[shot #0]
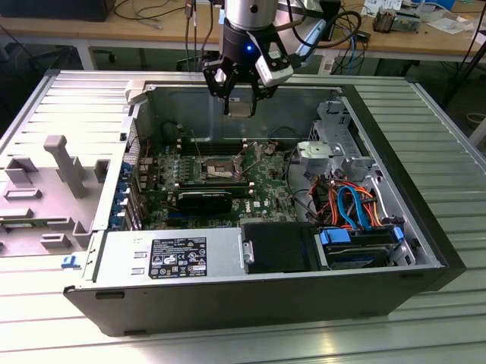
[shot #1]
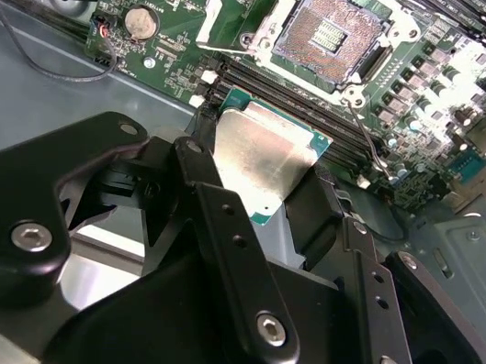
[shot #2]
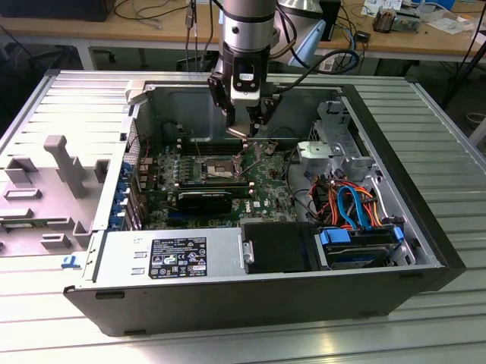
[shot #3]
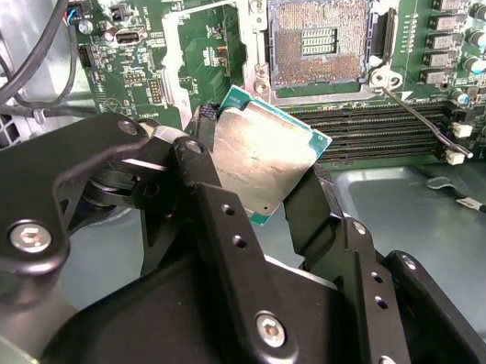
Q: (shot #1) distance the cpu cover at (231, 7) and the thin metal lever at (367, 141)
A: 142 millimetres
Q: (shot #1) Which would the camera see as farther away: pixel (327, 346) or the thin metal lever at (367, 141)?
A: the thin metal lever at (367, 141)
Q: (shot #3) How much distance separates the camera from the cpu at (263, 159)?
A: 149 millimetres
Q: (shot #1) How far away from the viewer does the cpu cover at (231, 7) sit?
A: 229 millimetres
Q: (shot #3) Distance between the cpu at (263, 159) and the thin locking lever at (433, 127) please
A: 104 millimetres
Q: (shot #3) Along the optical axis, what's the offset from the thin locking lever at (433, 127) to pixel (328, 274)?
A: -84 millimetres
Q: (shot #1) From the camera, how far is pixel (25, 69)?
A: 209 millimetres
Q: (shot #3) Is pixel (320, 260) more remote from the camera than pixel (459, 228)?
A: nope
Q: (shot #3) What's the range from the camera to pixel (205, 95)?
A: 229 millimetres
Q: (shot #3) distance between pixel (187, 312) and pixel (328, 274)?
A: 53 millimetres
